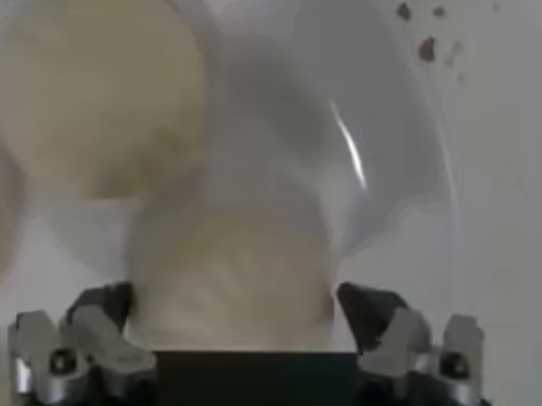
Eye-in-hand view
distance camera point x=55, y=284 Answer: 22.9 centimeters
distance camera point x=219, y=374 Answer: 15.9 centimeters
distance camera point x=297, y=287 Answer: 23.8 centimeters
